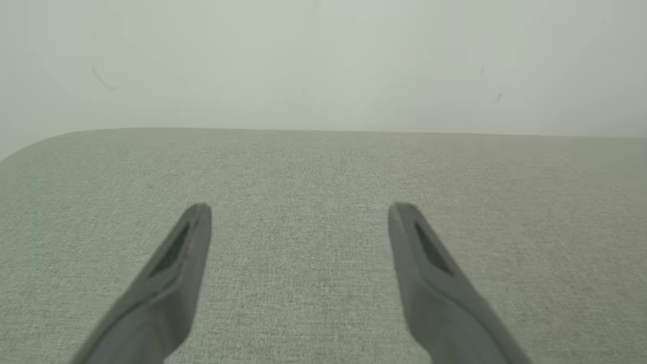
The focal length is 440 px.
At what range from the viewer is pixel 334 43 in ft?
2.030

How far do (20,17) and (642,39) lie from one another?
872 mm

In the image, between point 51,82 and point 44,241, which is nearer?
point 44,241

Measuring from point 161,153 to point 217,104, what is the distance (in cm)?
24.3

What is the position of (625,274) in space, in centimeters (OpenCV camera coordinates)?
(19.1, 5.9, 27.6)

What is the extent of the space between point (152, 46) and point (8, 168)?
278 millimetres

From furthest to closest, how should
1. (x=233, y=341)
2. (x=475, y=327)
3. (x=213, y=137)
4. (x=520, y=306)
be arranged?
(x=213, y=137) → (x=520, y=306) → (x=233, y=341) → (x=475, y=327)

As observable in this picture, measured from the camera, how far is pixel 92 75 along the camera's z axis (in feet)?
2.047

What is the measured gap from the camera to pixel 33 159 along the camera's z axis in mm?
423

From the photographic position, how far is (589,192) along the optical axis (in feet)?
1.196

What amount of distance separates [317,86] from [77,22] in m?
0.350

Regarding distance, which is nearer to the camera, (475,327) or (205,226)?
(475,327)

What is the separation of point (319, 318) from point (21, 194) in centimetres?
29.1

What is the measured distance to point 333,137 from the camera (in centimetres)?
47.2

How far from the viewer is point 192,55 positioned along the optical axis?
2.028 feet

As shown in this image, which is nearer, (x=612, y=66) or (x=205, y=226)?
(x=205, y=226)

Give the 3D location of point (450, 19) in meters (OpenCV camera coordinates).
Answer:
(0.173, -0.220, 0.609)

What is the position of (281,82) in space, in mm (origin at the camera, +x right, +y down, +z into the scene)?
(-60, -145, 639)

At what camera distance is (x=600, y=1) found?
60.2 cm

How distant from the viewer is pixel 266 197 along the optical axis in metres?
0.343

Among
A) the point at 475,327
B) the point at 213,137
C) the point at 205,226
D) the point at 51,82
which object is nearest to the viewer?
the point at 475,327

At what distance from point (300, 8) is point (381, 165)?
0.309 m

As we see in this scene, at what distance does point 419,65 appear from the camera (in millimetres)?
635
